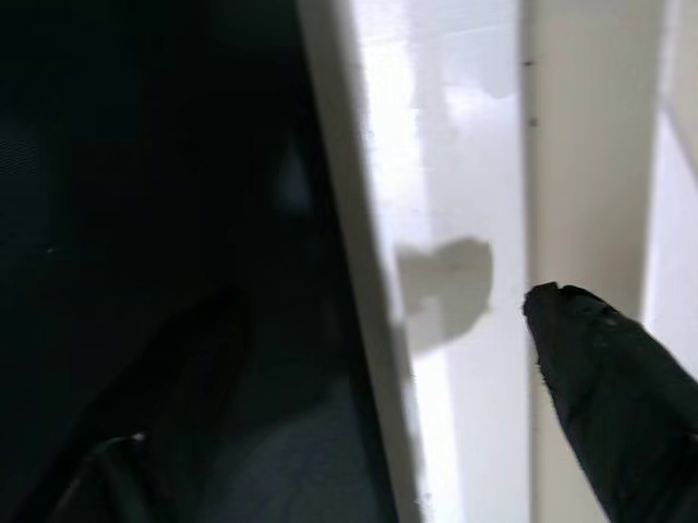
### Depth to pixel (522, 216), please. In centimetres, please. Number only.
12.3

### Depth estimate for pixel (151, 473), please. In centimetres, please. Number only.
6.2

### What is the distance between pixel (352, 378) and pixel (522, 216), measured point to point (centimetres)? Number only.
6.8

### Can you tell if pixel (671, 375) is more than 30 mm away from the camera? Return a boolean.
true

